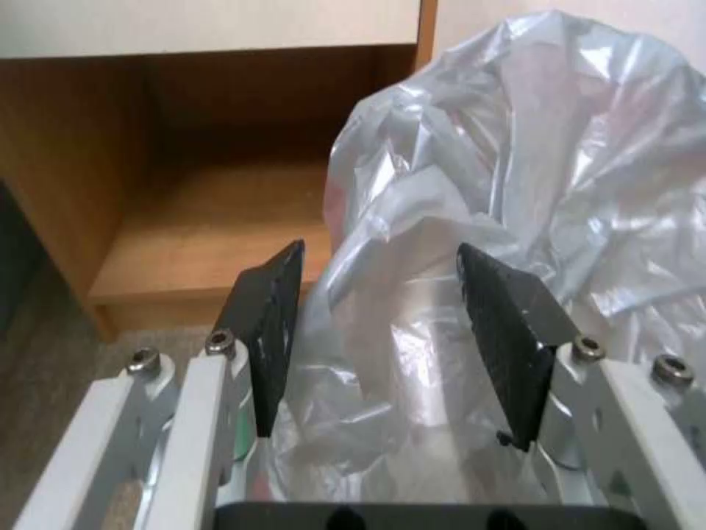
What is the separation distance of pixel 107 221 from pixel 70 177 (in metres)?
0.069

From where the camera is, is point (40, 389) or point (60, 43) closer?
point (60, 43)

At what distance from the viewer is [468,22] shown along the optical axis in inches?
22.63

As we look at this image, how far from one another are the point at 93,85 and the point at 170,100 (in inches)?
6.44

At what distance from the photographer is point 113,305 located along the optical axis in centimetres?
44.3

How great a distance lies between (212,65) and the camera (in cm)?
57.2

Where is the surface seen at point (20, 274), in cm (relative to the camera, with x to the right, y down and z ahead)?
(-46.5, 1.3, 48.8)

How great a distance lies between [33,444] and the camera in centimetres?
38.9

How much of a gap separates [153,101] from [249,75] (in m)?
0.163

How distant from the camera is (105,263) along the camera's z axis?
0.446 meters

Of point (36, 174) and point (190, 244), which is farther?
point (190, 244)

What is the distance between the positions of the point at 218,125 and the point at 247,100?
63 millimetres

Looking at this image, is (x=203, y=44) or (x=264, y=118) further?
(x=264, y=118)

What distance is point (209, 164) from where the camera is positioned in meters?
0.555

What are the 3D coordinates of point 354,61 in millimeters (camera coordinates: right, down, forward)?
(1, -249, 584)

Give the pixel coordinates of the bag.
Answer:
[456, 243]

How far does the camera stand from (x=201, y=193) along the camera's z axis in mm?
518

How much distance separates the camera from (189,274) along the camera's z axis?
0.436 metres
